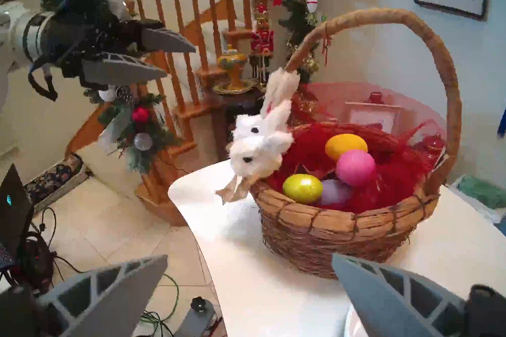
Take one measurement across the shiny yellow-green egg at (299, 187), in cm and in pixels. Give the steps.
True span ~ 4.4 cm
Opposite edges: (282, 185), (322, 191)
Span in pixels = sqrt((322 - 282)**2 + (191 - 185)**2) = 40 px
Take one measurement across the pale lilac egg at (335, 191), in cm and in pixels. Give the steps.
True span ~ 3.4 cm
Opposite edges: (322, 191), (352, 193)
Span in pixels = sqrt((352 - 322)**2 + (193 - 191)**2) = 30 px
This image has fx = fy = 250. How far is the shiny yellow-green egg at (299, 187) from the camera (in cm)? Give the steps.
Distance from the camera = focal length * true span / span in pixels = 250 * 4.4 / 40 = 27.5 cm
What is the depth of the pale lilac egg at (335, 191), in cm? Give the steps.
Distance from the camera = focal length * true span / span in pixels = 250 * 3.4 / 30 = 28.3 cm
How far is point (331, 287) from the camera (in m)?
0.302
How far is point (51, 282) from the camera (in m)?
1.189
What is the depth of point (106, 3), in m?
0.242
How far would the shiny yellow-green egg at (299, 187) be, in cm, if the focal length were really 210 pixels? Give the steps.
Distance from the camera = focal length * true span / span in pixels = 210 * 4.4 / 40 = 23.1 cm
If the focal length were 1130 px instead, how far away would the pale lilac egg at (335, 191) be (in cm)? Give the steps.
Distance from the camera = focal length * true span / span in pixels = 1130 * 3.4 / 30 = 128.1 cm
